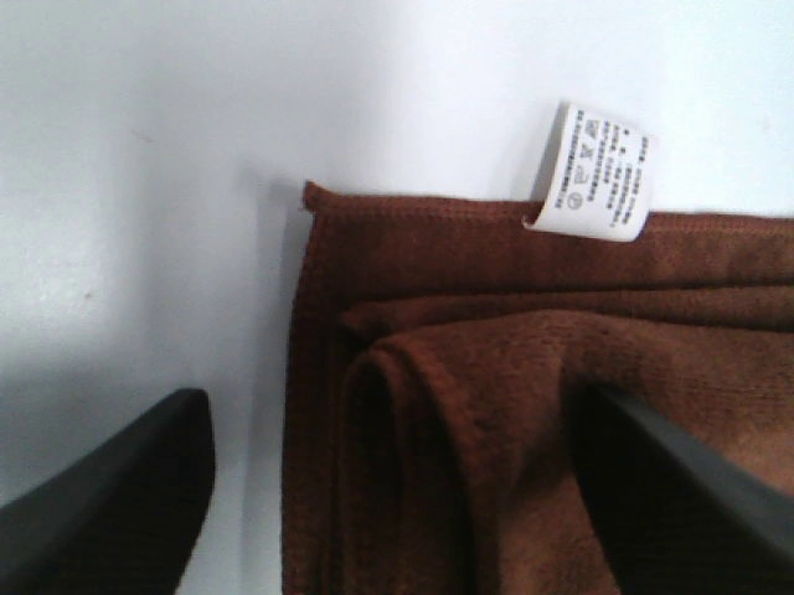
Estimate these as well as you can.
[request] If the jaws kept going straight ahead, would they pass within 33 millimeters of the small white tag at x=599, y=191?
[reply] no
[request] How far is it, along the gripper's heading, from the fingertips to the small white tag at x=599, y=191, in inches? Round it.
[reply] 2 inches
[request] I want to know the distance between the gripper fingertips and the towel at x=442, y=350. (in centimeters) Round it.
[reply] 2 centimeters
